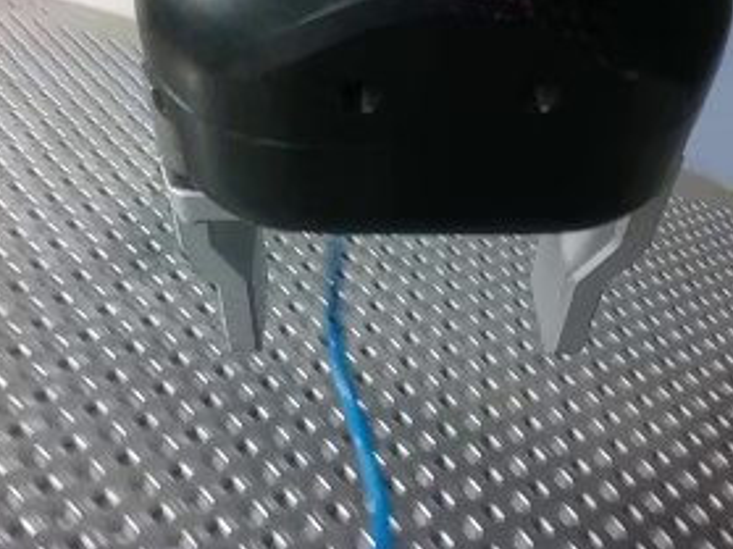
Give the depth of the spot at pixel (676,405) relative to the camera.
A) 41 cm
B) 79 cm
Answer: A) 41 cm
Give the depth of the spot at pixel (292,471) relative to the camera.
A) 16 cm
B) 30 cm
Answer: B) 30 cm
Give the depth of the spot at pixel (3,418) relative to the camera.
A) 61 cm
B) 29 cm
Answer: B) 29 cm
Give the depth of the spot at pixel (32,206) relative to the camera.
A) 13 cm
B) 7 cm
C) 41 cm
D) 23 cm
Answer: C) 41 cm
Give the depth of the spot at pixel (124,332) relative to the camera.
A) 14 cm
B) 22 cm
C) 35 cm
D) 55 cm
Answer: C) 35 cm
Give the depth of the spot at pixel (116,348) relative to the camera.
A) 34 cm
B) 48 cm
Answer: A) 34 cm
How far away from the viewer does the spot at pixel (495,439) sit?
A) 53 cm
B) 35 cm
Answer: B) 35 cm
For the log: distance between the spot at pixel (292,471) and the spot at pixel (124,332)?
A) 6 cm
B) 20 cm
C) 10 cm
Answer: C) 10 cm
